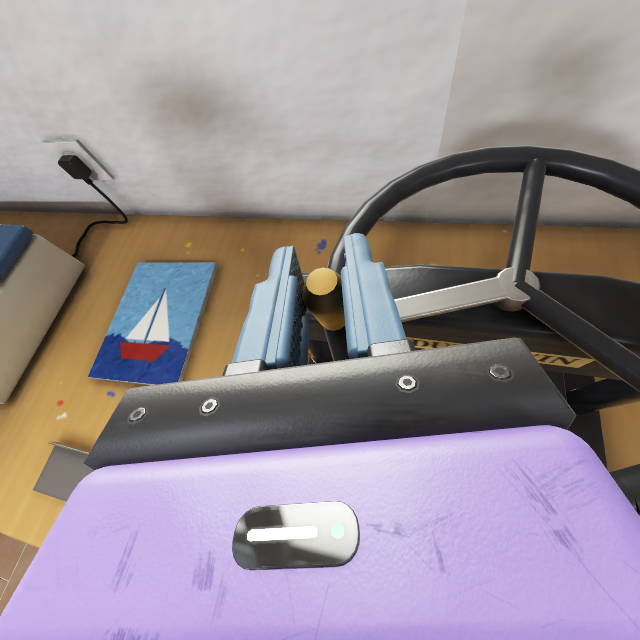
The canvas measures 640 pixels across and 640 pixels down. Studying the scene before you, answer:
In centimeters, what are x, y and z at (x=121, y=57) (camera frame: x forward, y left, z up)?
(39.0, 25.8, 34.1)

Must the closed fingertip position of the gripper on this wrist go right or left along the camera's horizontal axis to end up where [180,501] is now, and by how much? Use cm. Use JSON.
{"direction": "left", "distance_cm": 2.6}

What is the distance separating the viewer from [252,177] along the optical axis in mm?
532

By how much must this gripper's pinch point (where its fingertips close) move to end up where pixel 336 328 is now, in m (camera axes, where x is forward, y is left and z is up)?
(0.008, -0.007, -0.032)

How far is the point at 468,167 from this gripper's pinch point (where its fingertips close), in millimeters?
134

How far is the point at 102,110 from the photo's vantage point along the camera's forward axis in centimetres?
46.8

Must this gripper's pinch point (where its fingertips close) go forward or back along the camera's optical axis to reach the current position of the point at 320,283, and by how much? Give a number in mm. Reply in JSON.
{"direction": "back", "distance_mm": 20}

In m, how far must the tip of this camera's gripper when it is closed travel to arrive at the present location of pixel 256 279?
0.426

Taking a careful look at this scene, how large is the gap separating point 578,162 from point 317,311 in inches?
7.49

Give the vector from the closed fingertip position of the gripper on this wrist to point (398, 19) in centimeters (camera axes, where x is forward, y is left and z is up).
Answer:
(15.2, -7.7, 27.6)

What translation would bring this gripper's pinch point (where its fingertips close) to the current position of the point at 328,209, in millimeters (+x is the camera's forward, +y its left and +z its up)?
(416, -14, 181)

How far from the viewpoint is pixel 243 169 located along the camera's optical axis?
20.47 inches

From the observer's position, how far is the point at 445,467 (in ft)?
0.155

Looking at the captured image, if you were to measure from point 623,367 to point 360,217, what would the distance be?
0.154 m

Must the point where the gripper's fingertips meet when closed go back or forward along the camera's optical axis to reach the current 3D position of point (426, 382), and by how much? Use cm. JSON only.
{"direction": "back", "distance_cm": 9.1}

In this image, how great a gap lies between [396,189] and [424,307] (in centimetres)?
8.9

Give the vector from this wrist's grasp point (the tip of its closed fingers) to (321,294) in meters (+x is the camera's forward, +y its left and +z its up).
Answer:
(-0.023, 0.001, -0.017)

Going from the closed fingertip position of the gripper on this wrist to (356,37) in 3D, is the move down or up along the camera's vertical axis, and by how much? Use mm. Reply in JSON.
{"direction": "up", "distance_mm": 276}

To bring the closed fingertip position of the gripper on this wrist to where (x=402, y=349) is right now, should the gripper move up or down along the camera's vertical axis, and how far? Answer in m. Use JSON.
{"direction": "down", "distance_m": 0.035}

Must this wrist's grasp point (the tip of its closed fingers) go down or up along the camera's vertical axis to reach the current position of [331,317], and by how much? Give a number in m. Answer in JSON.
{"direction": "down", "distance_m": 0.026}
